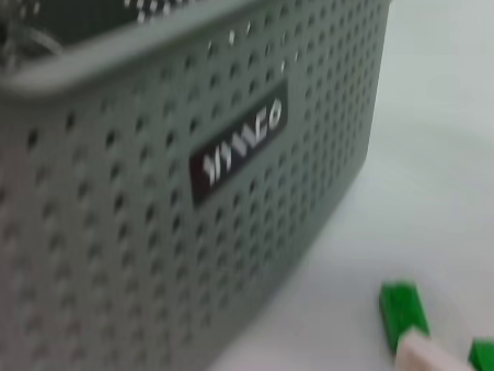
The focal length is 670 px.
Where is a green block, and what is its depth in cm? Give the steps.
Pixel: (400, 304)
Edge pixels: (382, 320), (422, 310)
Size in pixels = √((422 − 382)² + (320 − 310)²) = 41 px
Physical size ≈ 1.7 cm
Distance from the camera = focal length × physical size / size in pixels = 670 × 1.7 / 41 = 27.8 cm
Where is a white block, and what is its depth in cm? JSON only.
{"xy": [416, 353], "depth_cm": 25.9}
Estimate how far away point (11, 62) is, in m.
0.281
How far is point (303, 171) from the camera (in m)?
0.281
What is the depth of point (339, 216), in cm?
35.4
